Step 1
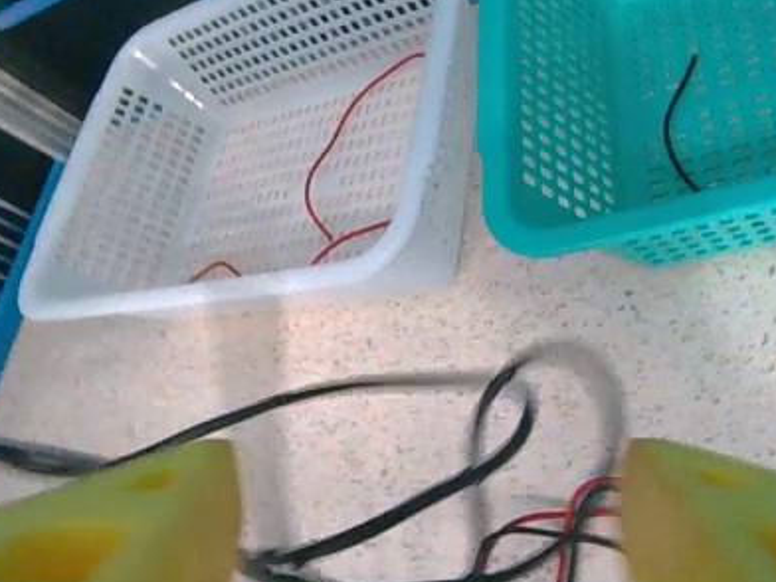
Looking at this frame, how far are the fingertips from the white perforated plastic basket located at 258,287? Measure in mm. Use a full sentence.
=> The Euclidean distance from the gripper fingertips to the white perforated plastic basket located at 258,287 is 333 millimetres.
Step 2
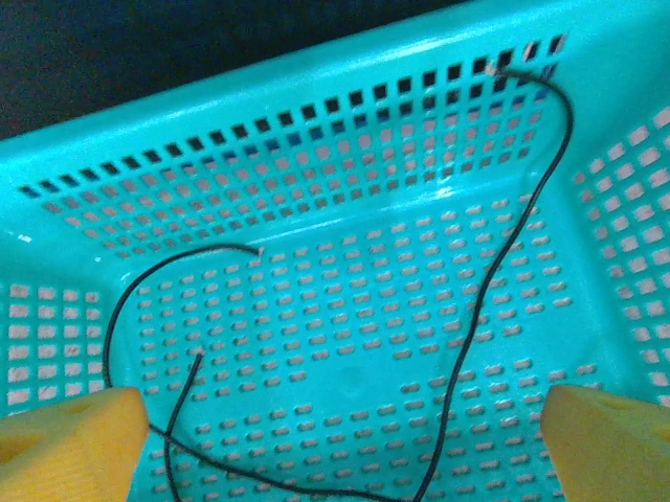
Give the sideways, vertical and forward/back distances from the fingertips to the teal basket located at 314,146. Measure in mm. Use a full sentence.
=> I can touch the teal basket located at 314,146 with my fingertips by moving 13 millimetres left, 32 millimetres up and 131 millimetres forward.
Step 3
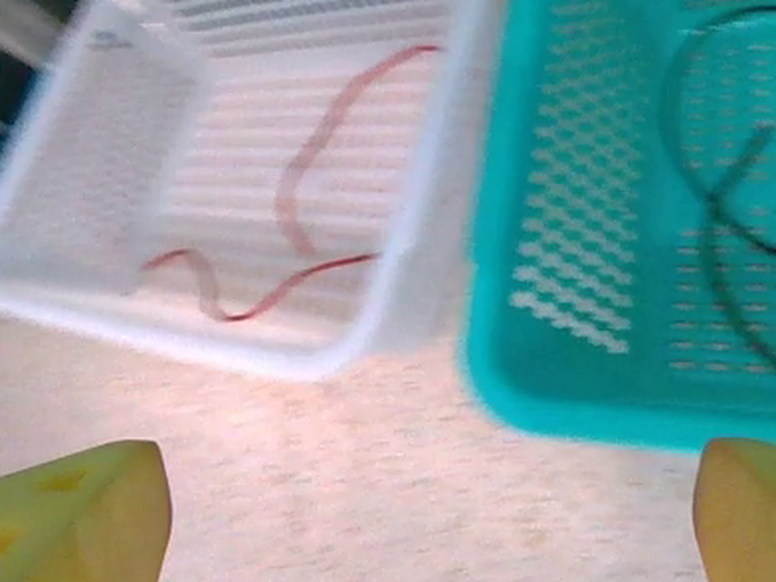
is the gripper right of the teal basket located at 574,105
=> Nope
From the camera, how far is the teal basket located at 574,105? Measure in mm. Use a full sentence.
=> Measured from the camera, the teal basket located at 574,105 is 348 millimetres away.
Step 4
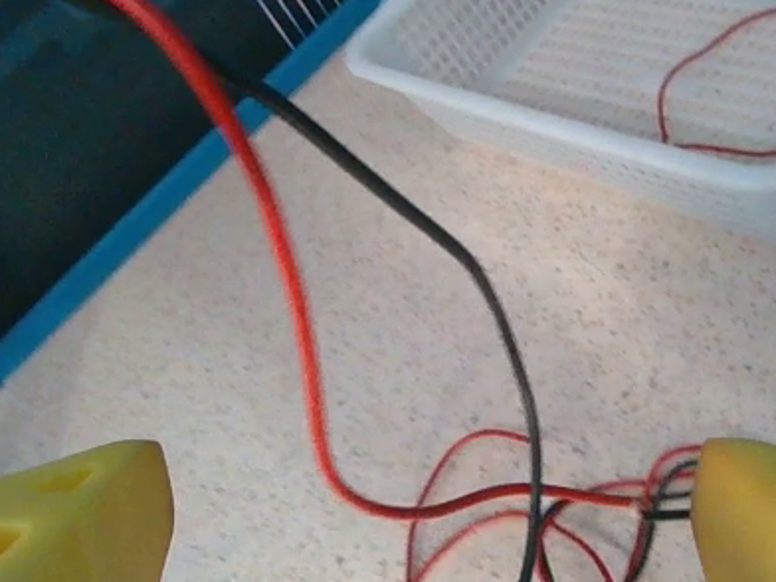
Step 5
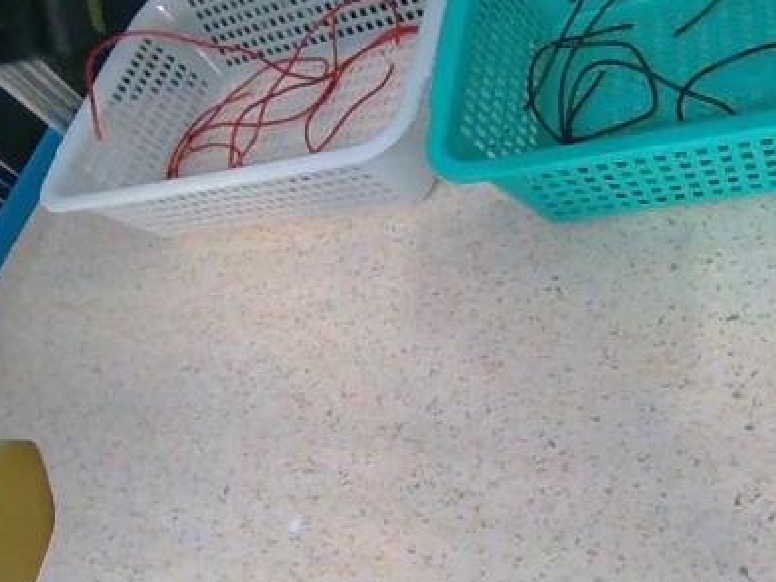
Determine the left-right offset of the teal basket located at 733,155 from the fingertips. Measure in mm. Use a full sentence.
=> The side-to-side move that centers the gripper on the teal basket located at 733,155 is 161 millimetres right.
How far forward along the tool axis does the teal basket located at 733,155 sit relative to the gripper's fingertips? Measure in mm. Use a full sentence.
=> Only counting the approach direction, the teal basket located at 733,155 is forward of the fingertip plane by 303 millimetres.
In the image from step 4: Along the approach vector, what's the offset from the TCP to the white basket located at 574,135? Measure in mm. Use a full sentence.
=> The fingertips would come level with the white basket located at 574,135 after a forward move of 302 millimetres.
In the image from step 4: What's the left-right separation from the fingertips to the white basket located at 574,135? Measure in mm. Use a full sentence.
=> The TCP must translate sideways to align with the white basket located at 574,135, by 77 millimetres right.
